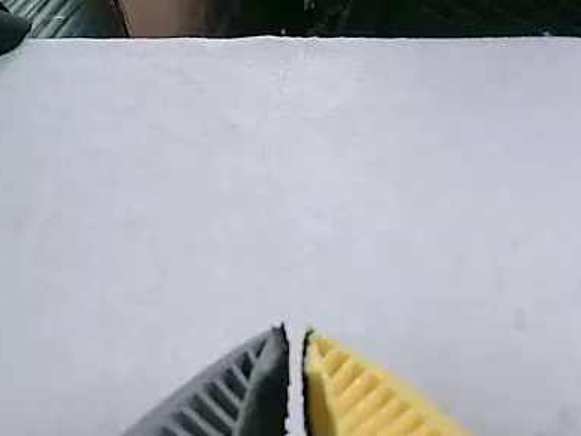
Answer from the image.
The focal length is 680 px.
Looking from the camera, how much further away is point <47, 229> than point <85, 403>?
The extra depth of point <47, 229> over point <85, 403> is 8.2 centimetres.
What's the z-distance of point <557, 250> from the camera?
Along the camera's viewing axis, point <557, 250> is 28.7 centimetres out.
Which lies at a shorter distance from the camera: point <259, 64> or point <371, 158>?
In the depth comparison of point <259, 64> and point <371, 158>, the closer one is point <371, 158>.
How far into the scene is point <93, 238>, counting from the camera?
Point <93, 238> lies at roughly 34.4 centimetres from the camera.
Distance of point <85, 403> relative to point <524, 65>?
The direct distance between point <524, 65> and point <85, 403> works out to 29.4 centimetres.
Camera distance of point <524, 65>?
The distance from the camera to point <524, 65> is 39.2 centimetres.
